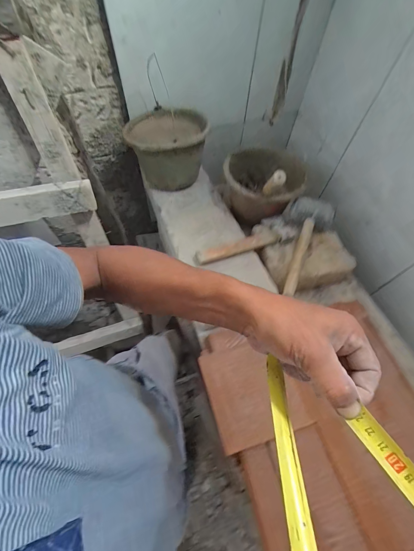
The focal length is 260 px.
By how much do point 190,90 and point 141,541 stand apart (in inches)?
40.48

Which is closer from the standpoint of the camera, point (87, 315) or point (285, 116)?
point (285, 116)

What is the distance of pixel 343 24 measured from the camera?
79.4cm

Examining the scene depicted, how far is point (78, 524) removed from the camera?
17.5 centimetres

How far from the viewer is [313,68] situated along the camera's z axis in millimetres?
892

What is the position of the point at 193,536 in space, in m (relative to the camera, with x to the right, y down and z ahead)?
(-0.055, 1.028, 1.037)

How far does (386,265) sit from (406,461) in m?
0.82

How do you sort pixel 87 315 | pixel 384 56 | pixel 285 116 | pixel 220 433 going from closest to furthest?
1. pixel 220 433
2. pixel 384 56
3. pixel 285 116
4. pixel 87 315

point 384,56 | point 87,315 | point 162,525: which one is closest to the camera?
point 162,525

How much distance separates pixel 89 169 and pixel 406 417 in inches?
44.01

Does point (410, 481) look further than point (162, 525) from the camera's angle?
No

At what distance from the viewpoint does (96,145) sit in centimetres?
85.5

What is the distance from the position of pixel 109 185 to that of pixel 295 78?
0.77m

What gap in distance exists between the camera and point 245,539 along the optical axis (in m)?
1.03

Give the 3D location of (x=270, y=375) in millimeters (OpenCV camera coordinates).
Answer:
(55, 88, 231)

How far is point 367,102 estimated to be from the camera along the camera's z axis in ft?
2.44

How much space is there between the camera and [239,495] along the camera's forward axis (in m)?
1.09

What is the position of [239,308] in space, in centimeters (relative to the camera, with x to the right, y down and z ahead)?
(2.9, 2.9, 23.2)

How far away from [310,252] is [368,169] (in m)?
0.34

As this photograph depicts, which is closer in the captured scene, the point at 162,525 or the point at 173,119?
the point at 162,525

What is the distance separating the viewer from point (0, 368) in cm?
17.1

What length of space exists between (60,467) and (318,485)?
0.49 meters

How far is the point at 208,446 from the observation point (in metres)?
1.20
